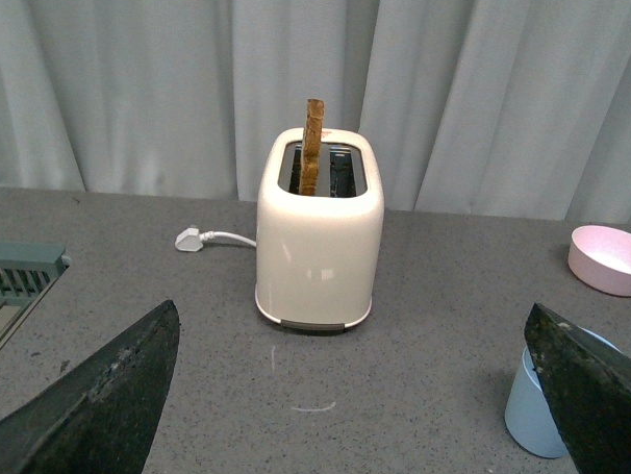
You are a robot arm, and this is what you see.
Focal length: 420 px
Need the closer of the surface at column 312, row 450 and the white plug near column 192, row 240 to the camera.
The surface at column 312, row 450.
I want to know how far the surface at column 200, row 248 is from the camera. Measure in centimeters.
59.4 cm.
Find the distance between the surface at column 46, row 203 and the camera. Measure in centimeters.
68.6 cm.
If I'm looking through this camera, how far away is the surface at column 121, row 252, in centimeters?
58.3 cm.
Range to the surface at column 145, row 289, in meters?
0.521 m.
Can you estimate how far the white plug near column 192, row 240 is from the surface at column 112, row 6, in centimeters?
34.1 cm.
